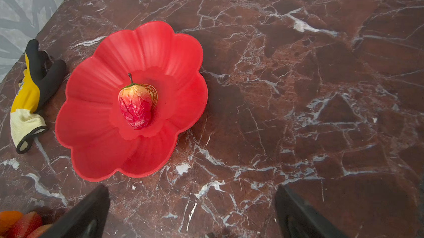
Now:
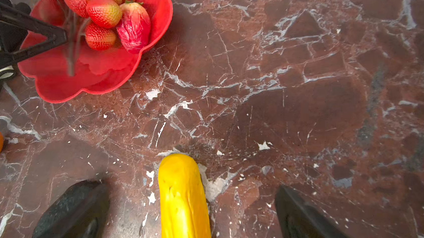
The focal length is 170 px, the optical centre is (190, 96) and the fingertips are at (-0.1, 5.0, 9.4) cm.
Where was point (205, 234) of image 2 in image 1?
out of view
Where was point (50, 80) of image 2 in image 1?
[85, 153]
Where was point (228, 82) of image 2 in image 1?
[261, 165]
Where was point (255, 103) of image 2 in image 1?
[292, 192]
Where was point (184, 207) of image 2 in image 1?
out of view
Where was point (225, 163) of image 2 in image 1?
out of view
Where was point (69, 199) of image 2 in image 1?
out of view
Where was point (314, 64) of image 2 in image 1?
[352, 155]
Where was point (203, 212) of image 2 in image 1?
out of view
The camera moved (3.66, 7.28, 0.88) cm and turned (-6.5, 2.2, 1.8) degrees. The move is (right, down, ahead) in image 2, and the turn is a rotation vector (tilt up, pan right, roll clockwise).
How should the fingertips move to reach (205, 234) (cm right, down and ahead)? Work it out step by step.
In image 1: out of view, so can't triangulate
Depth by eye ≈ 15.5 cm
Right of the camera ≈ 1.4 cm
Down from the camera ≈ 11.8 cm
Offset = (right, down, depth) - fingertips = (1.4, 11.8, 15.5) - (-0.1, 5.0, 9.4) = (1.5, 6.8, 6.1) cm
Would the fingertips close on that exact spot? no
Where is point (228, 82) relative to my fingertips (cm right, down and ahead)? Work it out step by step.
In image 1: (261, 165)
Lens distortion: small, but non-square pixels can throw off triangulation
Depth by eye ≈ 22.4 cm
Right of the camera ≈ 5.1 cm
Down from the camera ≈ -1.7 cm
Offset = (right, down, depth) - fingertips = (5.1, -1.7, 22.4) - (-0.1, 5.0, 9.4) = (5.2, -6.7, 13.0) cm
Would the fingertips close on that exact spot? no
